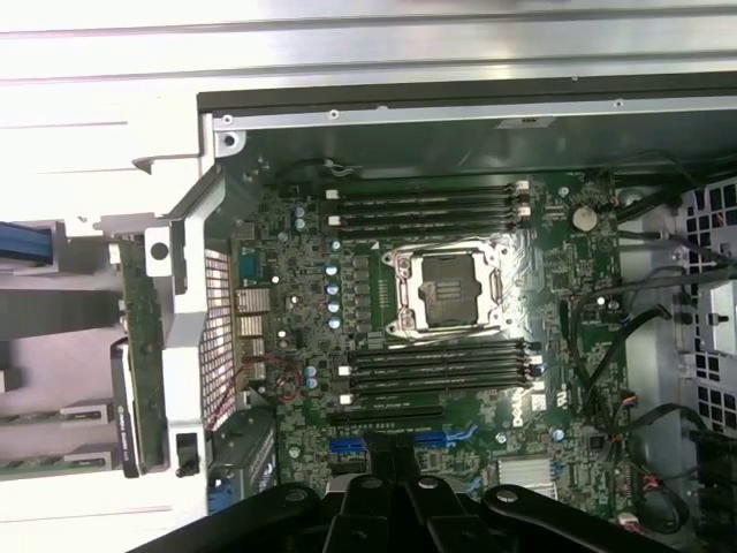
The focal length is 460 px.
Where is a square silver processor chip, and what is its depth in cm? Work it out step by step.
Location: (449, 282)
Edges: (446, 243), (454, 335)
Span in the image = sqrt((454 - 446)^2 + (335 - 243)^2) = 92 px
True span ≈ 7.3 cm
Distance = focal length * true span / span in the image = 460 * 7.3 / 92 = 36.5 cm
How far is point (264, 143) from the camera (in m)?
0.25
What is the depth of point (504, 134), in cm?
27.0
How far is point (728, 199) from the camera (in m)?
0.33
